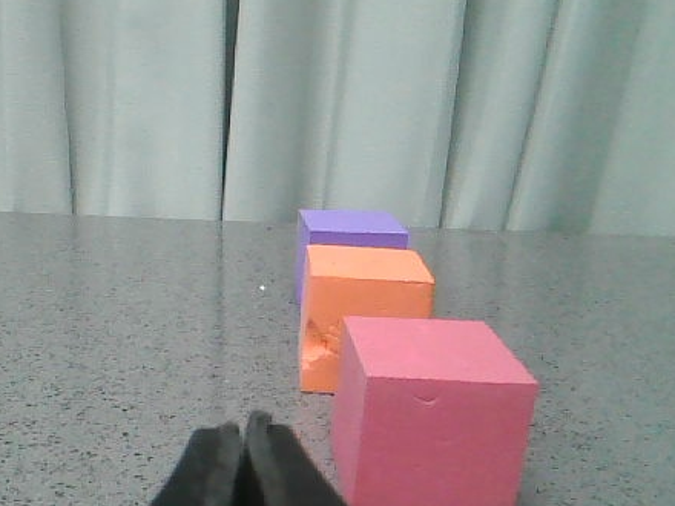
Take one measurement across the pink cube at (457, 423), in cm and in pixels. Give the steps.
True span ≈ 7.7 cm
Endpoints: (334, 418), (528, 427)
Apparent span = √((528 - 334)² + (427 - 418)²) = 194 px
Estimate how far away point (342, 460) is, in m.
0.30
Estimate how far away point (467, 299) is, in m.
0.53
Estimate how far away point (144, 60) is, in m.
0.68
